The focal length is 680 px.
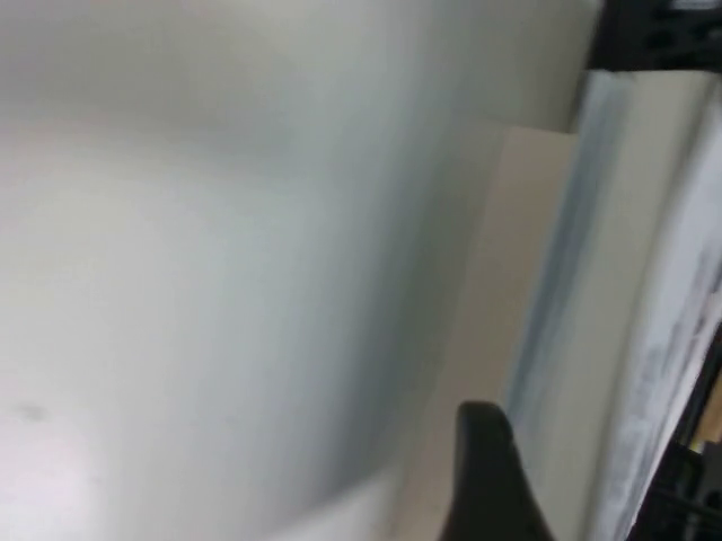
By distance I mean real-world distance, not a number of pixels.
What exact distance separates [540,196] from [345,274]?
0.310ft

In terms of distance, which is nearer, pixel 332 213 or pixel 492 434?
pixel 492 434

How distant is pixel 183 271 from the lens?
0.14 m

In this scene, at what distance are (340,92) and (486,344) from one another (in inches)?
4.77

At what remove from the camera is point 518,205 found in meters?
0.26

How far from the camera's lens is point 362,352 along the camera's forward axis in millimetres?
215

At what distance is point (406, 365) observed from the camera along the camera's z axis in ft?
0.80

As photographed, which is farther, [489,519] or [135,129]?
[135,129]

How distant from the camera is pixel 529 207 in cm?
25.3

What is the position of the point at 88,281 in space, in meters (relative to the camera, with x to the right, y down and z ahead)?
(-0.049, 0.000, 0.124)

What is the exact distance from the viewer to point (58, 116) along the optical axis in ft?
0.36

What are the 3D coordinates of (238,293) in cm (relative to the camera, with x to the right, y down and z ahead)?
(-2.8, 0.3, 15.8)

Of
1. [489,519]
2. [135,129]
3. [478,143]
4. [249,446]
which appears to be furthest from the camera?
[478,143]

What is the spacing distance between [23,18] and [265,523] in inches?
5.59

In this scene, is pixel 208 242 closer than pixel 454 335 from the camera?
Yes

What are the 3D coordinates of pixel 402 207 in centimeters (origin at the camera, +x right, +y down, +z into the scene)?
(1.4, -2.3, 21.3)

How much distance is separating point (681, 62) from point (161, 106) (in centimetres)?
26.2

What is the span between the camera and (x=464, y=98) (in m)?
0.23

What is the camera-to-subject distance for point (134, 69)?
12.1 centimetres

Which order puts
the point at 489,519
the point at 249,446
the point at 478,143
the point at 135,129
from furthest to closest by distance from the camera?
the point at 478,143 > the point at 249,446 > the point at 135,129 > the point at 489,519

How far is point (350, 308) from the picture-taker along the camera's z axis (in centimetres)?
20.2

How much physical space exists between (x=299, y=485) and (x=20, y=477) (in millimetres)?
94

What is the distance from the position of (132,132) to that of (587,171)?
5.45 inches
